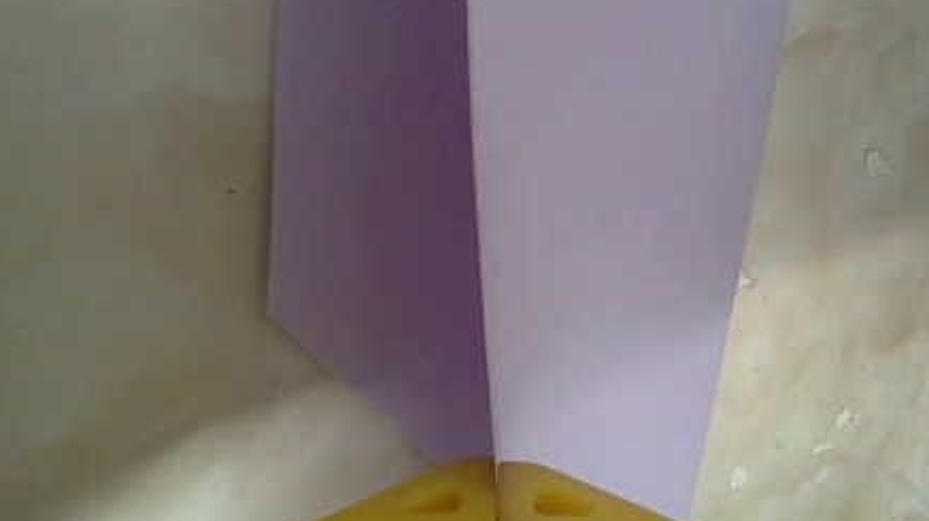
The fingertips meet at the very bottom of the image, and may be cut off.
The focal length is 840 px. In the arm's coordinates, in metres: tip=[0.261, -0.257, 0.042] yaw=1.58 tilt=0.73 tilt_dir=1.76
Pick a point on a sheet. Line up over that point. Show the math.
Sheet: pixel (621, 66)
Where the gripper would land: (366, 407)
Gap right in the picture ≈ 0.047 m
Gap up in the picture ≈ 0.041 m
Picture right, in the arm's axes = (cos(yaw), sin(yaw)) = (cos(1.58), sin(1.58)) = (-0.009, 1.000)
Picture up, in the arm's axes = (-sin(yaw), cos(yaw)) = (-1.000, -0.009)
Move = gap right × picture right + gap up × picture up = 0.047 × (-0.009, 1.000) + 0.041 × (-1.000, -0.009) = (-0.041, 0.047) m
Goal = tip + move = (0.261, -0.257) + (-0.041, 0.047) = (0.220, -0.210) m
Distance to move = √((-0.041)² + 0.047²) = 0.062 m
Lined up to begin with (within 0.02 m)? 0.062 ≥ 0.02, so no
